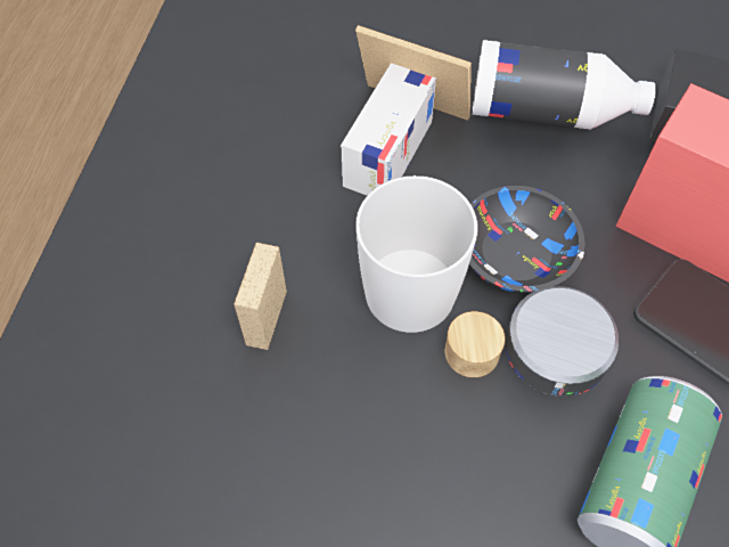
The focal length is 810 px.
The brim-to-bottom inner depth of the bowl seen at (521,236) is 2.3cm.
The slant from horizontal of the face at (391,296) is 87°.
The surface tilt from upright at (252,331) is 0°.
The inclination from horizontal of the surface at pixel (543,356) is 0°.
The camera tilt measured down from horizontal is 60°.
